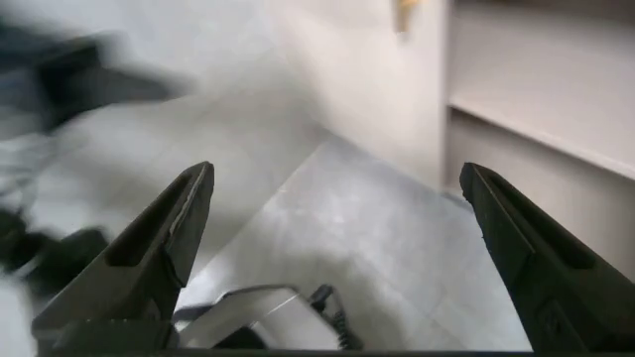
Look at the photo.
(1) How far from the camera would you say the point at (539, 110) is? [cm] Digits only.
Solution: 44
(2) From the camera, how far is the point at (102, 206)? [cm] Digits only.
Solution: 68
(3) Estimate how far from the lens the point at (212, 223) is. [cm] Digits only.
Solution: 93
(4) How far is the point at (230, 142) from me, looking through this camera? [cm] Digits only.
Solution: 81
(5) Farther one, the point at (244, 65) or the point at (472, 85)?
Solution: point at (244, 65)
